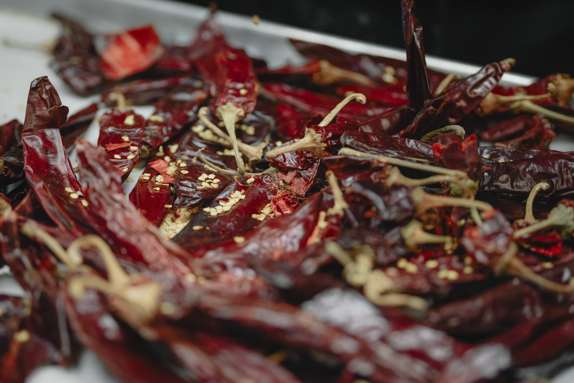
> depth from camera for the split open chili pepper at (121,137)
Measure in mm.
265 millimetres
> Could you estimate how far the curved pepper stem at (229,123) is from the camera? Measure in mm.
266 millimetres
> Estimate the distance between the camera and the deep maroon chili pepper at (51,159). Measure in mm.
235 millimetres
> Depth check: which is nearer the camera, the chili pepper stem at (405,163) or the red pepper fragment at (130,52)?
the chili pepper stem
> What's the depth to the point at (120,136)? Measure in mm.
266 millimetres
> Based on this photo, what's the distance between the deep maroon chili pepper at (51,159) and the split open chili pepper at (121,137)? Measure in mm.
42 millimetres
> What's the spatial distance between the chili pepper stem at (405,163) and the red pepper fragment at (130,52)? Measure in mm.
255 millimetres
